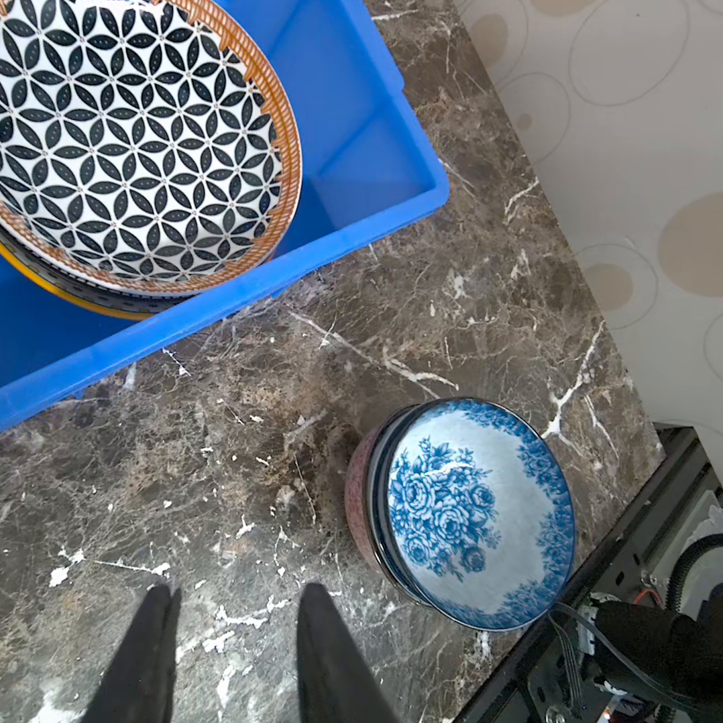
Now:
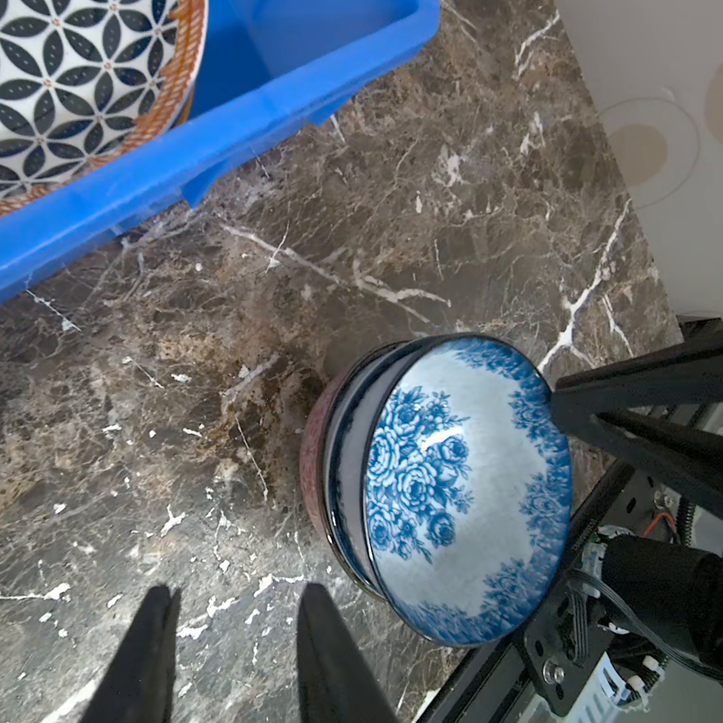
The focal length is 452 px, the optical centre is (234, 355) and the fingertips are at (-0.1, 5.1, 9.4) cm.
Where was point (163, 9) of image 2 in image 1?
[270, 174]
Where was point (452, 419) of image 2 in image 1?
[478, 472]
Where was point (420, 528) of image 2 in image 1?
[455, 556]
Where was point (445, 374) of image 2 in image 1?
[464, 433]
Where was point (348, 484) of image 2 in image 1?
[383, 504]
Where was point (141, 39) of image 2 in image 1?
[254, 190]
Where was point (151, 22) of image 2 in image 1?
[262, 181]
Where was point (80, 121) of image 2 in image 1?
[214, 237]
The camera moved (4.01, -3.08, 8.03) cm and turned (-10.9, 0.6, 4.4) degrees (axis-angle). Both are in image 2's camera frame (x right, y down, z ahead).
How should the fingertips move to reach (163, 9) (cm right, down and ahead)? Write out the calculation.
In image 1: (270, 174)
Lens distortion: small
Corrected for the turn = (270, 174) rotated by (10.9, -0.6, -4.4) degrees = (250, 62)
Disparity in x = 250 − 163 = 87 px
Pixels from centre = 250 − 234 = 16 px
Depth = (focal length × move right − pixels from centre × move ahead) / disparity = (452 × 4.01 − 16 × 8.03) / 87 = (1812.52 − 128.48) / 87 = 1684.04 / 87 = 19.4 cm
Right of the camera ≈ -3.1 cm
Down from the camera ≈ -14.0 cm
Offset = (right, down, depth) − fingertips = (-3.1, -14.0, 19.4) − (-0.1, 5.1, 9.4) = (-3.0, -19.1, 10.0) cm
Between the fingers? no
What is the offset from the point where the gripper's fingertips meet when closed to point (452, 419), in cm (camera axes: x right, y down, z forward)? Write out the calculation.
In image 1: (478, 472)
Lens distortion: small, but non-square pixels can throw off triangulation
Estimated depth ≈ 22.6 cm
Right of the camera ≈ 10.9 cm
Down from the camera ≈ 3.0 cm
Offset = (right, down, depth) − fingertips = (10.9, 3.0, 22.6) − (-0.1, 5.1, 9.4) = (11.0, -2.1, 13.2) cm
Between the fingers? no
